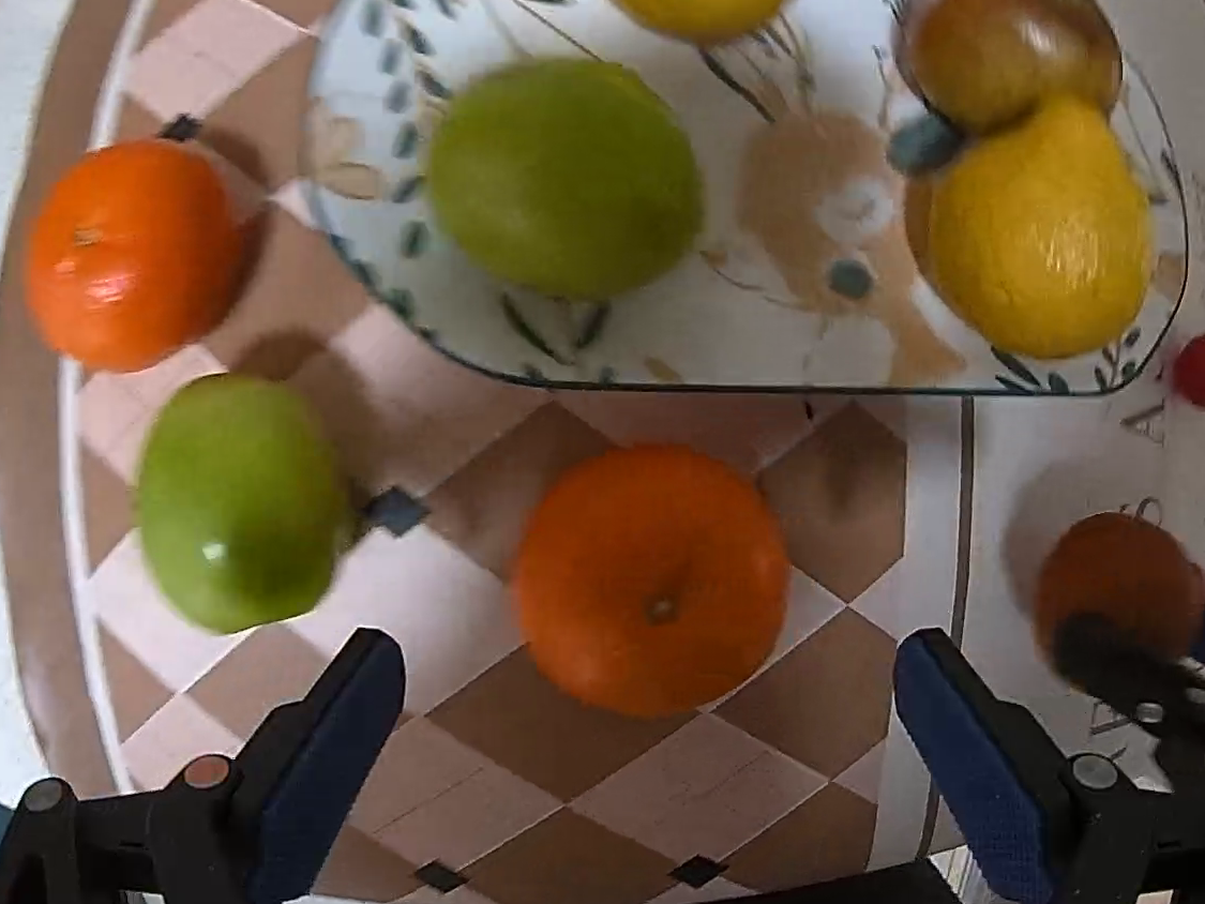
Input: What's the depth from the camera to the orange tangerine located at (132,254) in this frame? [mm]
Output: Close to 116 millimeters.
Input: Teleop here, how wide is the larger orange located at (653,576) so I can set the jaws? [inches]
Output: Roughly 2.4 inches.
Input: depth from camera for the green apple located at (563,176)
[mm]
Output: Looks like 115 millimeters.
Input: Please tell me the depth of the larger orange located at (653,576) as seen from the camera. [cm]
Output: Maybe 12.9 centimeters.
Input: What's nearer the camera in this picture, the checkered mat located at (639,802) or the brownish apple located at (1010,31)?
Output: The brownish apple is nearer the lens.
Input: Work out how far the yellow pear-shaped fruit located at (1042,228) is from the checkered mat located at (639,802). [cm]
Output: 18.7 centimeters or so.
